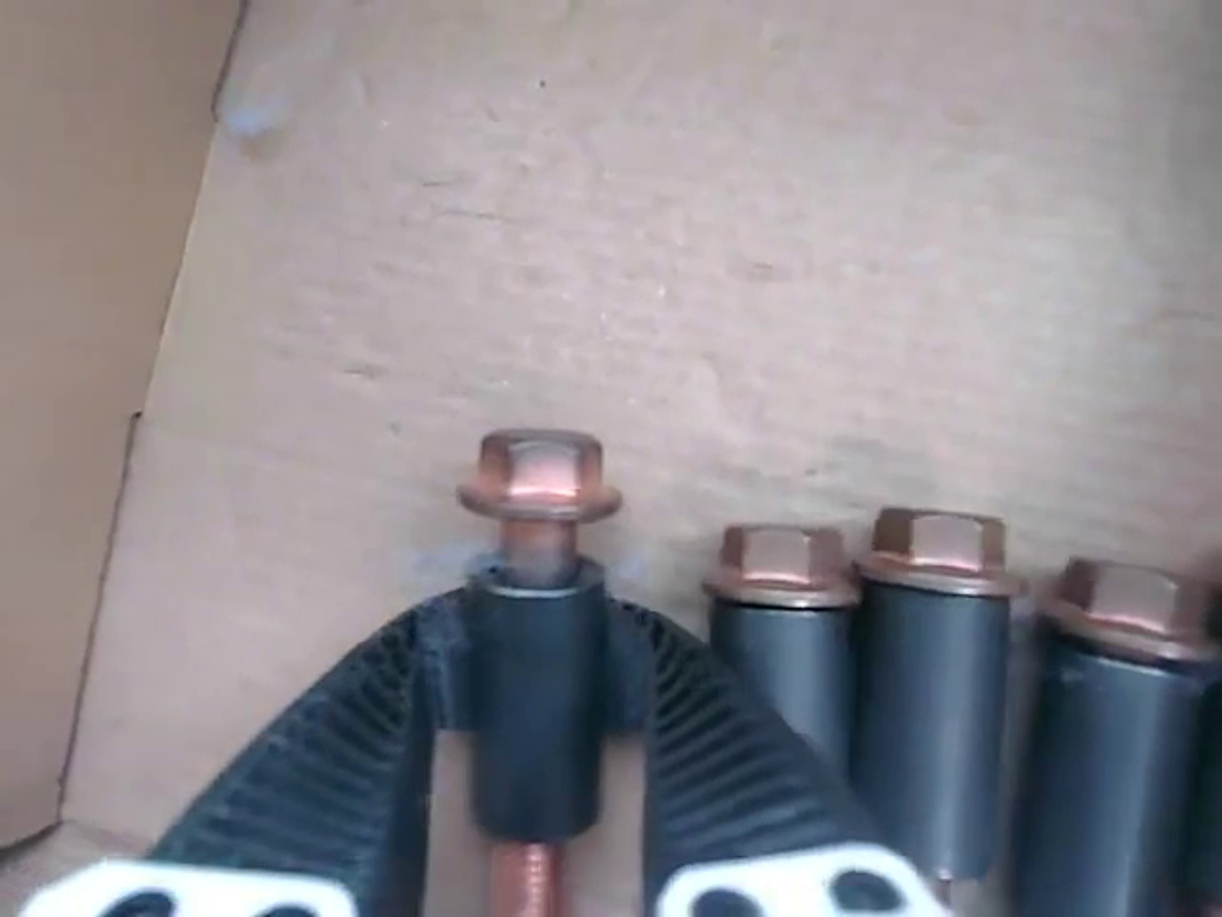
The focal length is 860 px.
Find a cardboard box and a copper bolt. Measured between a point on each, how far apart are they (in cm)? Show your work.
Cardboard box: at (842, 258), depth ≈ 13.3 cm
Copper bolt: at (770, 564), depth ≈ 11.2 cm
Difference in the image plane ≈ 4.7 cm
Depth difference = 13.3 − 11.2 = 2.1 cm
Total distance = √(difference in the image plane² + depth difference²) = √(4.7² + 2.1²) = 5.1 cm
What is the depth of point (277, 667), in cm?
14.2
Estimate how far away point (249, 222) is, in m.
0.146
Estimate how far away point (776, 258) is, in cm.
13.5
